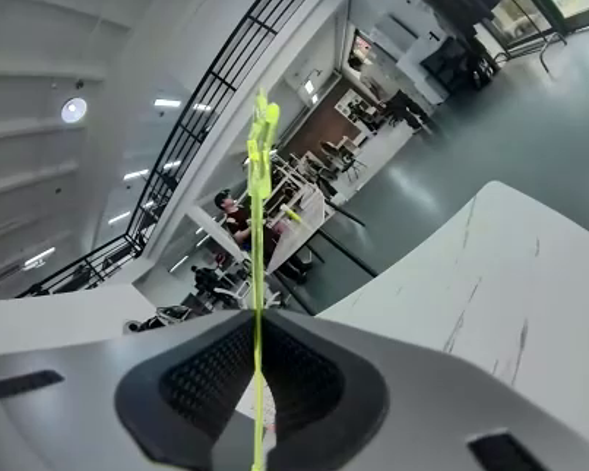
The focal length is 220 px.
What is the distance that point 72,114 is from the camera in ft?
8.036

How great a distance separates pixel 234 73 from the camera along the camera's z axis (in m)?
3.468

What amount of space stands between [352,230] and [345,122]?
4.902m

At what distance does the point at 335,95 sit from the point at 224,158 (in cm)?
441.1

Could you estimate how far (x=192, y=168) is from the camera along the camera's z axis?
162.01 inches

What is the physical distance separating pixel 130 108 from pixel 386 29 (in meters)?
6.013

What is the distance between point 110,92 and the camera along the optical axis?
3682 mm

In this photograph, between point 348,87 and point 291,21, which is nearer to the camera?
point 291,21

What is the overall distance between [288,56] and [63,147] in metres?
5.926

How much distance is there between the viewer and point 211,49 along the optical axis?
3.312m

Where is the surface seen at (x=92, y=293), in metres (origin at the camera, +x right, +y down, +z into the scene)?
(-3.331, 1.102, 2.818)

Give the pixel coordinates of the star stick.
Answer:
(257, 262)

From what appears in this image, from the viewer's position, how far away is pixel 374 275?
1663 mm

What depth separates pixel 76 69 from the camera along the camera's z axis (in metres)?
2.543

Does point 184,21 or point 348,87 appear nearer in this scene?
point 184,21

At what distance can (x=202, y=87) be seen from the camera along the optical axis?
3.557 metres

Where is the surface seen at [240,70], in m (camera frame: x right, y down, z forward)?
(-0.947, -3.069, 3.361)

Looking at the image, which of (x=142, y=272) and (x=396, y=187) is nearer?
(x=396, y=187)
